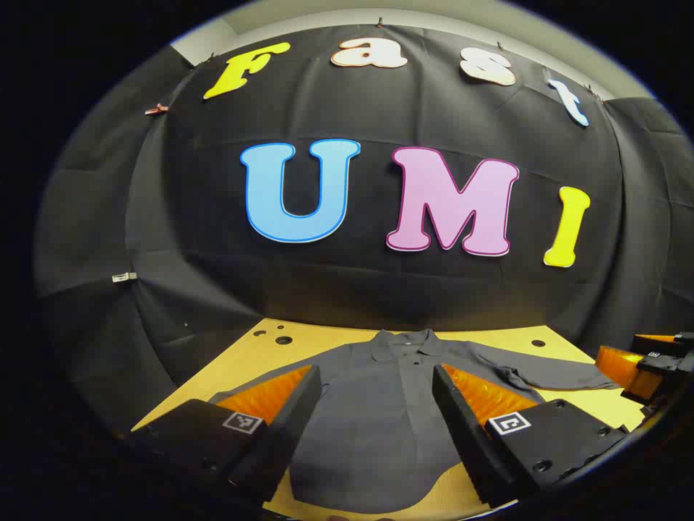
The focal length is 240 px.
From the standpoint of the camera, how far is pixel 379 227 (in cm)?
58.6

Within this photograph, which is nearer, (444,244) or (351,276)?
(444,244)

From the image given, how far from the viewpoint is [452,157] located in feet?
1.61

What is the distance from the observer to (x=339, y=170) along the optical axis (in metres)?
0.55

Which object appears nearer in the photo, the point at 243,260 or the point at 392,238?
the point at 392,238

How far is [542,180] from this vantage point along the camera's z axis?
444 mm

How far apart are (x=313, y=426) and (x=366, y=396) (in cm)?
13.7

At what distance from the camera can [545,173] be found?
0.43 m

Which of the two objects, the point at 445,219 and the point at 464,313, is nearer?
the point at 445,219

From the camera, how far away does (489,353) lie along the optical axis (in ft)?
1.60

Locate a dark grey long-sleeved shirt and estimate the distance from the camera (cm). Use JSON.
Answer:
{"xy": [378, 434], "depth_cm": 29.0}

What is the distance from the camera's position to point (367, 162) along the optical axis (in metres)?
0.54

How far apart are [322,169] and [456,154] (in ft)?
1.15

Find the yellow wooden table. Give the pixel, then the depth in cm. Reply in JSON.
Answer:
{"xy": [233, 362], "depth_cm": 51.3}

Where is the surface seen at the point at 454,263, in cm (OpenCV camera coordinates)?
(29.2, 0.7, 58.3)

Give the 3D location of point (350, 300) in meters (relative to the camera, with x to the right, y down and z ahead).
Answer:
(0.011, 0.136, 0.685)

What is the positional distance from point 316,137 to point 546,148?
66.5 centimetres

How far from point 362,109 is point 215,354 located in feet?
3.34

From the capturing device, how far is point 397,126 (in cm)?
49.4
